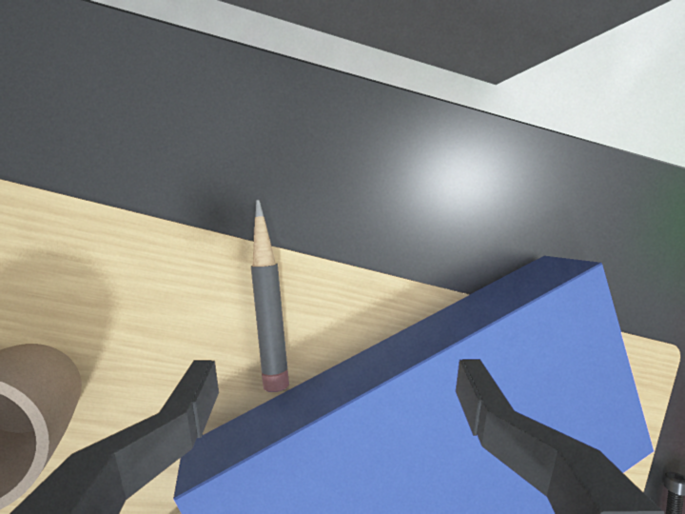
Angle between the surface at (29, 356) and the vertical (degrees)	6
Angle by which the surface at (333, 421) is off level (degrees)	0
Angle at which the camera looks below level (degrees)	73
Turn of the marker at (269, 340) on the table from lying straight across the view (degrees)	85
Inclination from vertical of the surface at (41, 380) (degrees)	3
